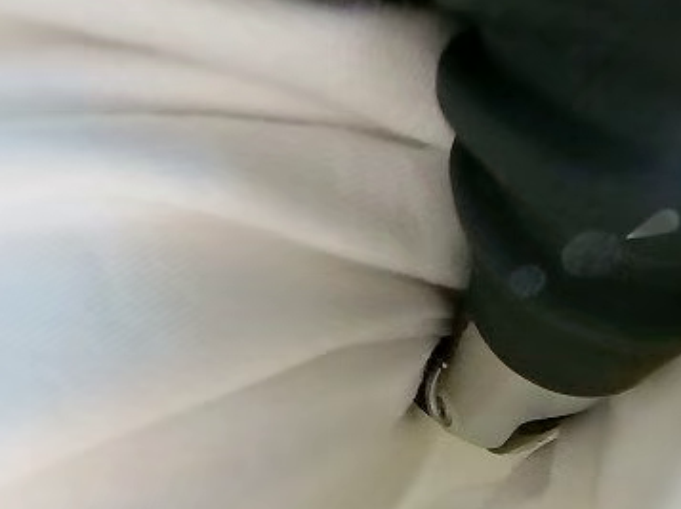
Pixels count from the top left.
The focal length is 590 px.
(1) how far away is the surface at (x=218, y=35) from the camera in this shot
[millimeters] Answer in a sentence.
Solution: The surface at (x=218, y=35) lies at roughly 81 mm from the camera.
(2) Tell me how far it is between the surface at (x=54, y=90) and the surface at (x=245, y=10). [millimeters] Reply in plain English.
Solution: Straight-line distance, the surface at (x=54, y=90) to the surface at (x=245, y=10): 29 mm.
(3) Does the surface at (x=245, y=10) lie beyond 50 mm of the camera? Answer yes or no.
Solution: Yes
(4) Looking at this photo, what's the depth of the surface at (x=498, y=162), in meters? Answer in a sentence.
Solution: The distance between the lens and the surface at (x=498, y=162) is 0.074 m.
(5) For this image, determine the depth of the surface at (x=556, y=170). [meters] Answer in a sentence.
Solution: The camera is separated from the surface at (x=556, y=170) by 0.068 m.
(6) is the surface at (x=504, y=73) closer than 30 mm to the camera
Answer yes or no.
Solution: No
